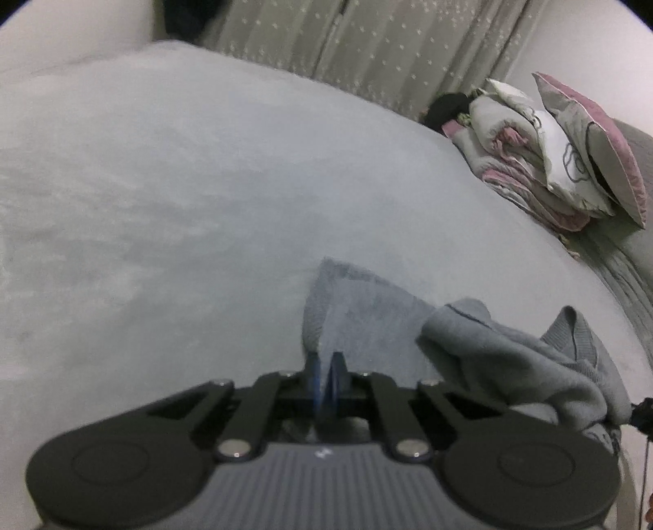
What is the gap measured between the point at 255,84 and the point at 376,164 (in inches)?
19.18

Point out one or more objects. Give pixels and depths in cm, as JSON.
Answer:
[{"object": "garment", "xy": [469, 351], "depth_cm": 18.4}]

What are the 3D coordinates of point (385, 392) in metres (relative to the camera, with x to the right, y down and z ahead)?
(0.019, 0.030, 0.089)

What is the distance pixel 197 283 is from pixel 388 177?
1.206ft

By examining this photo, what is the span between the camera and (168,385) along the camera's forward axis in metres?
0.13

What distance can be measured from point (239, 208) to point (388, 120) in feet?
2.99

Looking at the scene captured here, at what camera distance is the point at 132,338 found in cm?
13.9

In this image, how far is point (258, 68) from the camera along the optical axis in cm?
93.3

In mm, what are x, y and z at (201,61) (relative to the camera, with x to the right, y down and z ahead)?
(-411, -777, 768)

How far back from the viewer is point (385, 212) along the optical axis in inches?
13.91

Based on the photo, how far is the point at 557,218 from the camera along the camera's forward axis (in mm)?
830

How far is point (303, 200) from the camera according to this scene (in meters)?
0.30

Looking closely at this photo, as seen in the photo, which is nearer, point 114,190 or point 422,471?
point 422,471

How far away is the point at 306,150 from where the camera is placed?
409mm

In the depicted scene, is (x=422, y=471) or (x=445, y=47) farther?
(x=445, y=47)

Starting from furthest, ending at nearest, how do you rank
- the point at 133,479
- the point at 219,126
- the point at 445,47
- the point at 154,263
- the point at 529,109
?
1. the point at 445,47
2. the point at 529,109
3. the point at 219,126
4. the point at 154,263
5. the point at 133,479

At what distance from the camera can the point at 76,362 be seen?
0.12 meters

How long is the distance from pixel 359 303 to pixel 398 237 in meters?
0.14
